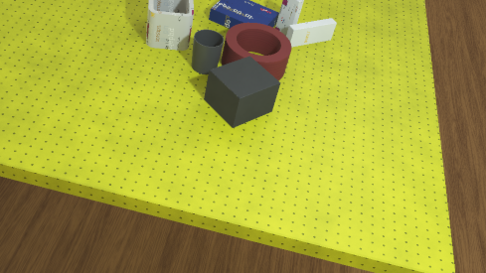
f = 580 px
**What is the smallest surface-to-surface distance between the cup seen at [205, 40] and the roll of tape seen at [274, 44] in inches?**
0.3

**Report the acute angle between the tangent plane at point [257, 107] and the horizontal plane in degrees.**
90

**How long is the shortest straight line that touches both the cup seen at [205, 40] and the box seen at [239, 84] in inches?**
1.8

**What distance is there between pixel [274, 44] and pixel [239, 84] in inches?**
6.9

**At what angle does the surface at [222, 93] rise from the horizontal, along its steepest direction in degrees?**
90

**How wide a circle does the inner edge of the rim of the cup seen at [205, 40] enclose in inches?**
1.8

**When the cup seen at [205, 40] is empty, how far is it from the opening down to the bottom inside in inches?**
2.1

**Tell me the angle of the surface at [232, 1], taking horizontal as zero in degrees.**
0

